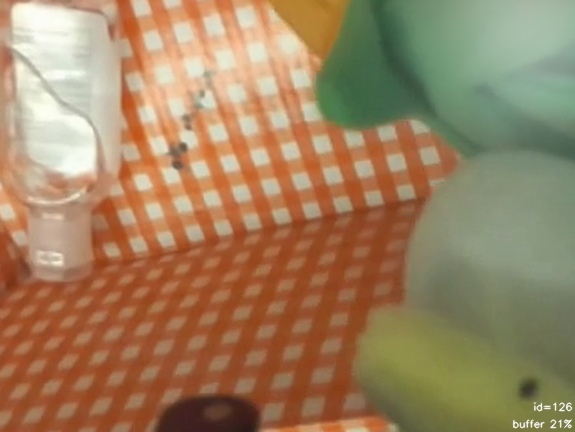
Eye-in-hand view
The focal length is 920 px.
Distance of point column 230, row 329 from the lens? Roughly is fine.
26 cm.
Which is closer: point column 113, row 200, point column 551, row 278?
Point column 551, row 278 is closer to the camera.
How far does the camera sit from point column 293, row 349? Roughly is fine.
Estimated at 24 cm.
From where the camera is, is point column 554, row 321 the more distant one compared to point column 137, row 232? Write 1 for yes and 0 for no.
0
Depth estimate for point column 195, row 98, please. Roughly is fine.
About 30 cm from the camera.
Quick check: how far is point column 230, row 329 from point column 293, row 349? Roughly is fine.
Around 3 cm.
